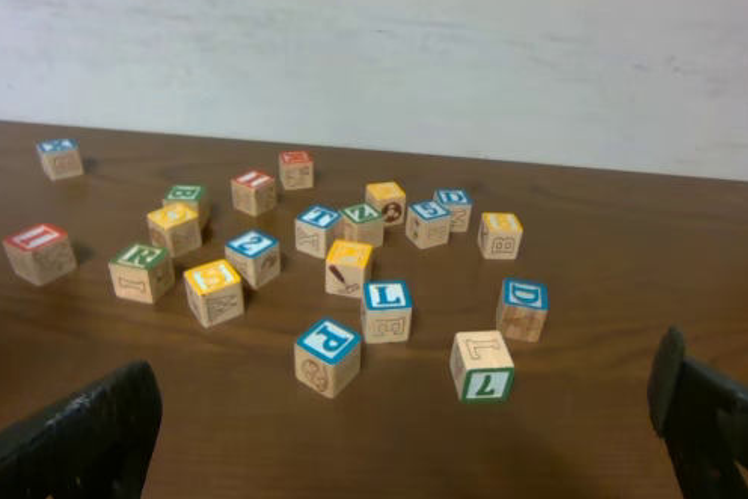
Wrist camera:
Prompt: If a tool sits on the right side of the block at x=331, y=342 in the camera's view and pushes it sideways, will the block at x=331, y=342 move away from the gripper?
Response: yes

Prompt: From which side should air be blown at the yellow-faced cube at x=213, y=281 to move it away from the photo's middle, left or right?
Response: right

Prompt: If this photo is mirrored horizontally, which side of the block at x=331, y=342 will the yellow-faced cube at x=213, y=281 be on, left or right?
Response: right

